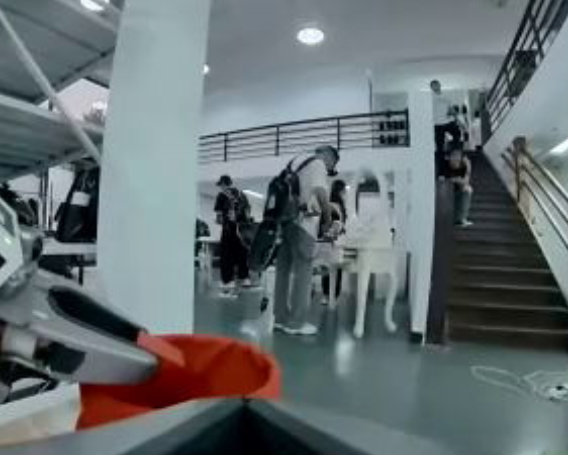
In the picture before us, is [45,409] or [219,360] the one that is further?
[45,409]

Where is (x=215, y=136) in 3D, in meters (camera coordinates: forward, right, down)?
(6.650, -1.524, -2.076)

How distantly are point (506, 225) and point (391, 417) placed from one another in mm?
3156

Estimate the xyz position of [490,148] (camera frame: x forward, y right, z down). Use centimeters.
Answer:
(489.0, 365.6, -141.6)

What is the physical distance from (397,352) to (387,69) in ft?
19.888

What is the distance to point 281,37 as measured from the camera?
19.115 ft

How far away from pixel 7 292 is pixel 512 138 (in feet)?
17.322

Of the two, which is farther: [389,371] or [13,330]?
[389,371]

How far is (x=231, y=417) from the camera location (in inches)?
3.56

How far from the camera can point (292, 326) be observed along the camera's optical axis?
2.636m

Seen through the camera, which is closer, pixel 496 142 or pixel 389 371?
pixel 389 371

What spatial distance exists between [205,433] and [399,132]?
7068 mm

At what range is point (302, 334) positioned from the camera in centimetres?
250.6

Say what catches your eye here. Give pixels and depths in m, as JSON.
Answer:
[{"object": "staircase", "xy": [508, 267], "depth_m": 2.752}]

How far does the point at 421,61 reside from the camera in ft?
19.297

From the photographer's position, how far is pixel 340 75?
6329 mm

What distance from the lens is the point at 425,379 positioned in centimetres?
165.3

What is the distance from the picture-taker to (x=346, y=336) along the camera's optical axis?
2458 mm
